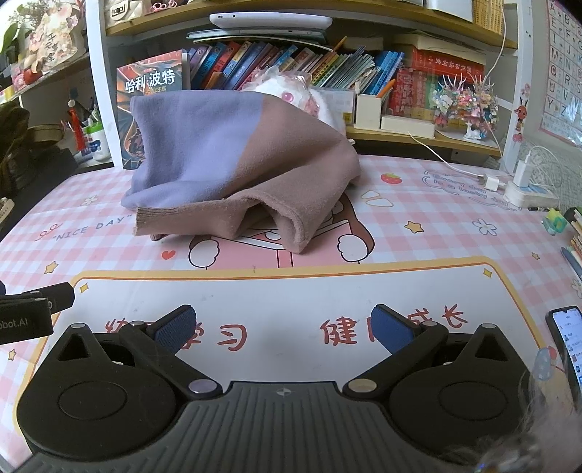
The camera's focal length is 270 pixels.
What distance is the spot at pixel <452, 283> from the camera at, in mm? 235 millimetres
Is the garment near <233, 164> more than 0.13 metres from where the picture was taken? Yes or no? yes
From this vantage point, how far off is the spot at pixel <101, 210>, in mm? 378 millimetres
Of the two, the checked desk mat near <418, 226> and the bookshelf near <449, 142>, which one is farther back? the bookshelf
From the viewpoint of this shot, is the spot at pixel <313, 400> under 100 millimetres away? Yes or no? yes
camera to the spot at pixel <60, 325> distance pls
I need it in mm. 201 millimetres
